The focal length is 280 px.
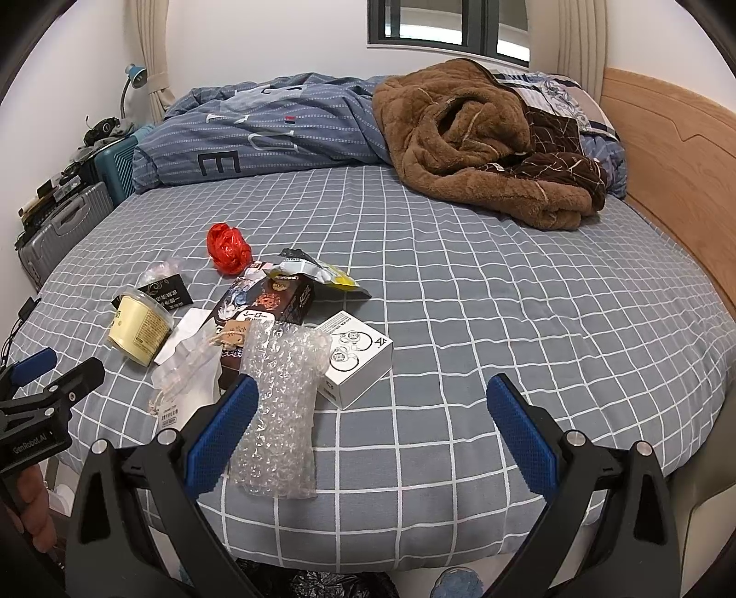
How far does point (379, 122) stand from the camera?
704mm

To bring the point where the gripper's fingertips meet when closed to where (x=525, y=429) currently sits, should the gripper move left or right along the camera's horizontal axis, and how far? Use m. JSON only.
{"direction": "right", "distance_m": 0.047}

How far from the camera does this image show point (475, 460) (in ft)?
0.678

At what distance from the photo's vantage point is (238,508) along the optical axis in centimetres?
16.8

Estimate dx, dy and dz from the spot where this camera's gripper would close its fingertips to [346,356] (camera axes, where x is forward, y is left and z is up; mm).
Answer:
(117, 27, -14)

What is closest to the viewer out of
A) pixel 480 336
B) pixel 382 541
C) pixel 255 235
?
pixel 382 541

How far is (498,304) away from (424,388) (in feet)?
0.559

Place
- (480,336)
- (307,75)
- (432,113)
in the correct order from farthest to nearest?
(307,75), (432,113), (480,336)

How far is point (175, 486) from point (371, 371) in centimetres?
21.6

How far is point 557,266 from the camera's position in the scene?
41.7 centimetres

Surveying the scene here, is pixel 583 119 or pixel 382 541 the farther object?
pixel 583 119

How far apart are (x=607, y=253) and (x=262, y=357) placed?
670 mm

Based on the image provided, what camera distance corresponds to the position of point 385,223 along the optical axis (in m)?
0.519

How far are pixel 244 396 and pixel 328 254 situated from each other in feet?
1.164

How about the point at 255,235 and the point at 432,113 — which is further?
the point at 432,113

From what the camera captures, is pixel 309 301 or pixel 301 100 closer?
pixel 309 301

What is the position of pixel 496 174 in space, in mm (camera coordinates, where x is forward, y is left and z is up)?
(530, -263, 272)

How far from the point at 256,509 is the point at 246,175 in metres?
0.881

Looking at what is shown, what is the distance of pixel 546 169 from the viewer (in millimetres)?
518

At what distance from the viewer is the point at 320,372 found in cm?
22.8

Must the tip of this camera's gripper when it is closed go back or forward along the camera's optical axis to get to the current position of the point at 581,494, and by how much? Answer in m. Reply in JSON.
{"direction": "back", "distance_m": 0.087}

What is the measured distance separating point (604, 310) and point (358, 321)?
378 millimetres

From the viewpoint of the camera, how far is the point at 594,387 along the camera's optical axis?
25.1 centimetres

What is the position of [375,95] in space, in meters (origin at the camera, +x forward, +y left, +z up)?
(0.727, -0.002, 0.645)

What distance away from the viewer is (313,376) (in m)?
0.221

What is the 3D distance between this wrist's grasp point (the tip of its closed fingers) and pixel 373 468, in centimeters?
12.4

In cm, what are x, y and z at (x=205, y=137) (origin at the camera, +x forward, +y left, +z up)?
(68.3, 54.6, 52.4)
